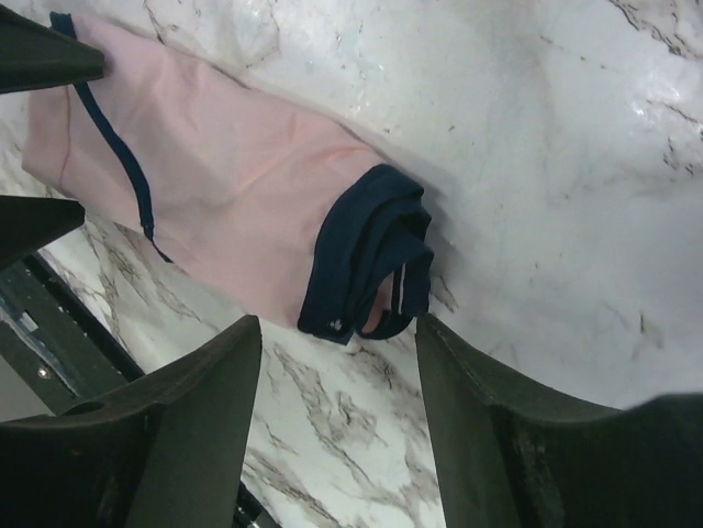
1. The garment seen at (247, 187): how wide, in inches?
3.2
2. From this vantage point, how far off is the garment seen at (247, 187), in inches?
6.8
